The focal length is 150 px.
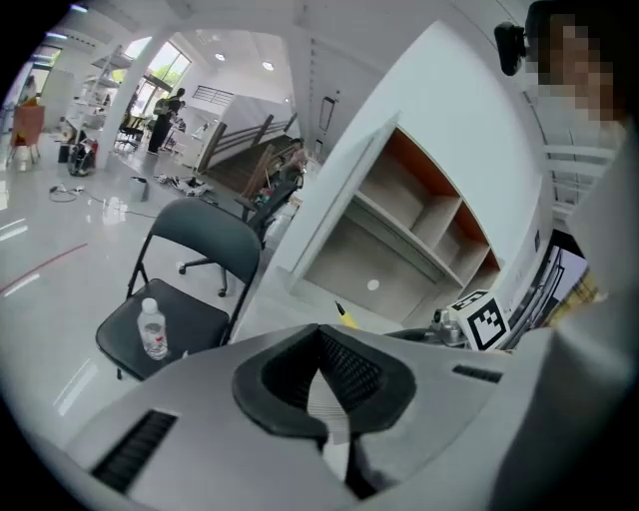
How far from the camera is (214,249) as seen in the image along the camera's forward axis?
46.8 centimetres

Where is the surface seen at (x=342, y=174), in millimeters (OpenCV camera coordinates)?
(69, -229, 397)

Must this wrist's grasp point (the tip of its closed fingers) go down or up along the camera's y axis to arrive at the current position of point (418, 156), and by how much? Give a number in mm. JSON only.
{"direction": "up", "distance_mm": 330}

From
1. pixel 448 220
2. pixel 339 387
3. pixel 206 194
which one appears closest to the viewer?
pixel 339 387

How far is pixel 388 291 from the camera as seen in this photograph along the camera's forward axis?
23.96 inches

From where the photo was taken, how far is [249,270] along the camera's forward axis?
504mm

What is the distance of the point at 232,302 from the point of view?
1066mm

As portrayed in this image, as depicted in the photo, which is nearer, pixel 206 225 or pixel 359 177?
pixel 359 177

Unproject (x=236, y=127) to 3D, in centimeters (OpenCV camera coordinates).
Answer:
(-207.6, -320.0, 282.2)

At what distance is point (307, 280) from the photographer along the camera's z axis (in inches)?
22.18

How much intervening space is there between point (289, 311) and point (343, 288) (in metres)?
0.283

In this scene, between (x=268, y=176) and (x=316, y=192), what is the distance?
133.81 inches

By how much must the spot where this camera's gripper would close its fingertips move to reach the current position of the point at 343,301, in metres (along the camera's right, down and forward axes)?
(0.093, 0.138, 0.472)

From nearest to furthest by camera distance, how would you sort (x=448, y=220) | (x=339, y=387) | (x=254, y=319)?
(x=339, y=387)
(x=254, y=319)
(x=448, y=220)

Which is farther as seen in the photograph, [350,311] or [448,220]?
[350,311]

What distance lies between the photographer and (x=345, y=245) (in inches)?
20.47

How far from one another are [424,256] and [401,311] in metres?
0.299

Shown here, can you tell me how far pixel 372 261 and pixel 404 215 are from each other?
0.211 m

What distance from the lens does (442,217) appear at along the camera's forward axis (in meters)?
0.397

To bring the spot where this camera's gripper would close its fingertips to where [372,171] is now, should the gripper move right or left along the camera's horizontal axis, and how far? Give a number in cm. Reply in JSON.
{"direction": "right", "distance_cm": 16.7}

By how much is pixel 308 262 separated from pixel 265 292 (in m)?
0.139

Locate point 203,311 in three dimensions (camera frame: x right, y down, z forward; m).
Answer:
(-0.479, 0.240, 0.511)

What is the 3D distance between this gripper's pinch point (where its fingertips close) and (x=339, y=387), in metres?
0.046

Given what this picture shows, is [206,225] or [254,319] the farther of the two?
[206,225]

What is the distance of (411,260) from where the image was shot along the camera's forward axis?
54.4 cm

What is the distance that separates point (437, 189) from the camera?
41.0 cm

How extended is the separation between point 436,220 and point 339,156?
0.375 m
